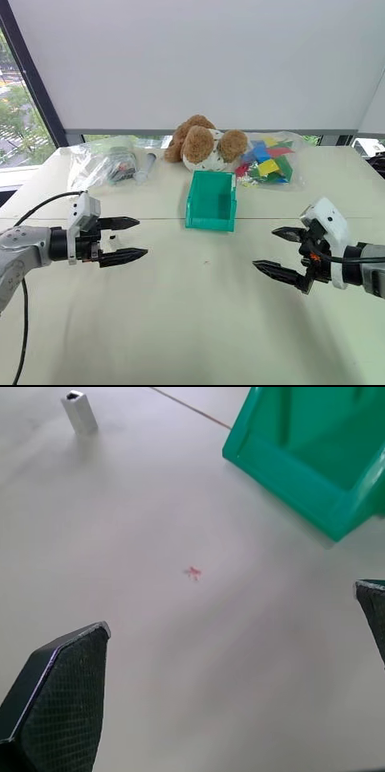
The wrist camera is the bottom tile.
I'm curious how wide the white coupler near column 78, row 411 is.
0.023 m.
